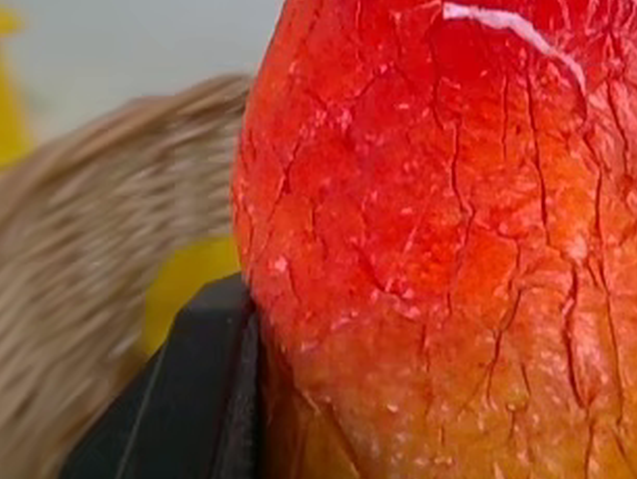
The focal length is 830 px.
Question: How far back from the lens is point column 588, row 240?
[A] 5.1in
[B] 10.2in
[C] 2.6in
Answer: C

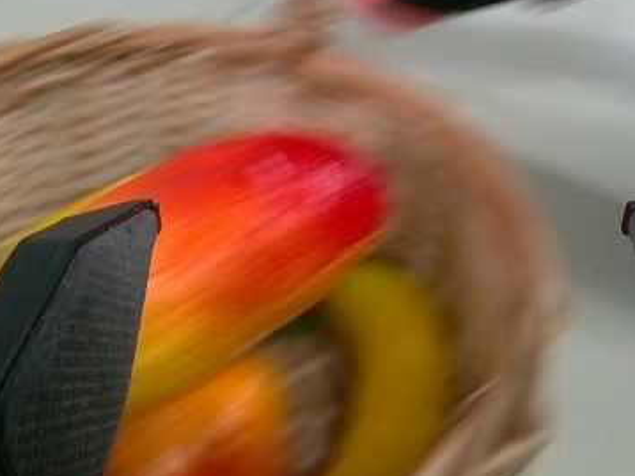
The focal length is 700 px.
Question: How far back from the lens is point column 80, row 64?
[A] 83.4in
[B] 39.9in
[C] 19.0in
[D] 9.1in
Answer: D

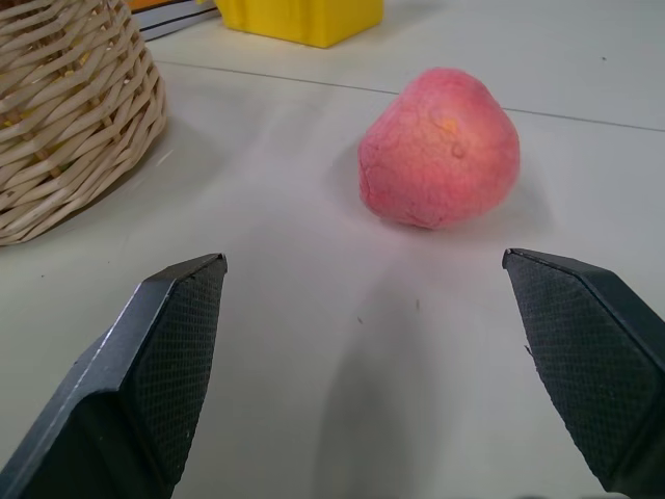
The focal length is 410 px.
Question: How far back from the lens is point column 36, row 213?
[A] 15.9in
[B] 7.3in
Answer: B

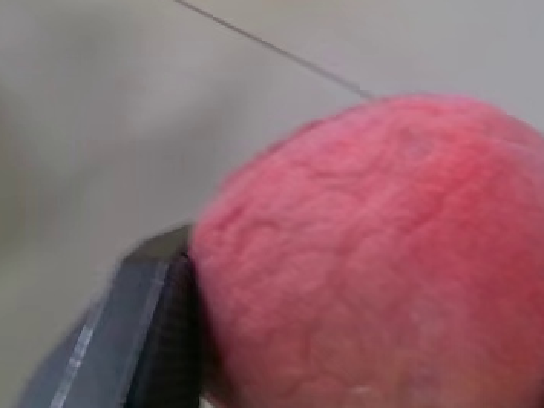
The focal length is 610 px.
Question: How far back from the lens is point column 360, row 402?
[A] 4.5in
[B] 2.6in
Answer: B

